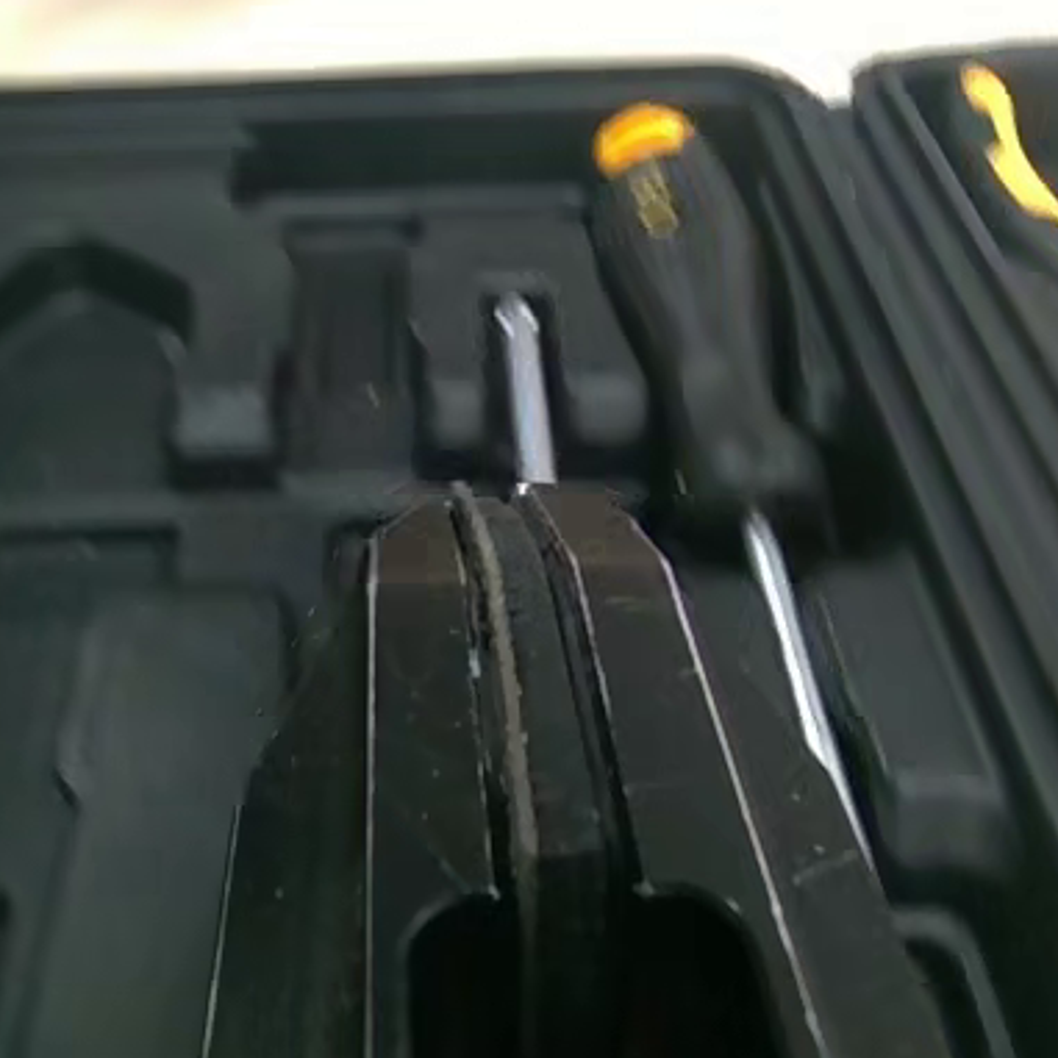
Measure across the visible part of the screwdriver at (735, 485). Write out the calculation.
Real size ≈ 1.9 cm
Opposite edges: (682, 503), (814, 460)
Apparent size = √((814 − 682)² + (503 − 460)²) = 139 px
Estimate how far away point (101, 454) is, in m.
0.16
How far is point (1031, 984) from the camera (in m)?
0.10
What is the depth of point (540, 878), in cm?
5.8
